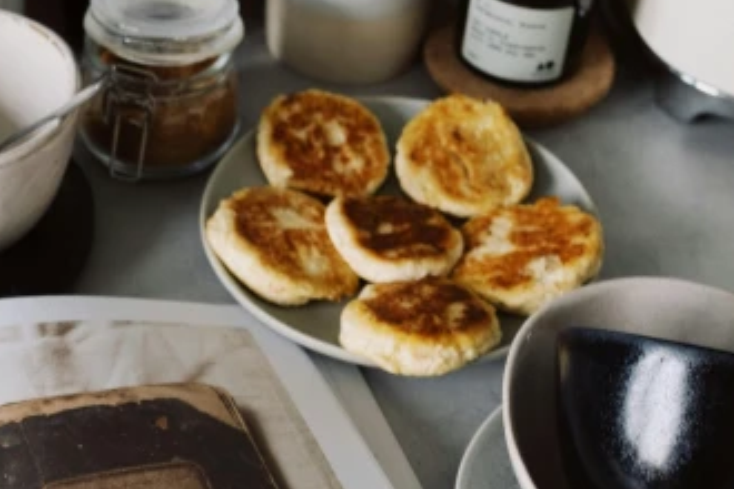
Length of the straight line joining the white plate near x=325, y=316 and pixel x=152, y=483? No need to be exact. 12 cm
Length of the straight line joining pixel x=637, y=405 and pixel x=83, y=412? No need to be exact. 20 cm
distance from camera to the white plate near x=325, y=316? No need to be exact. 90 cm
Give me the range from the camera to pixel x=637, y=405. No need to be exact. 81 cm
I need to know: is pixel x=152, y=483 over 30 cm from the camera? yes
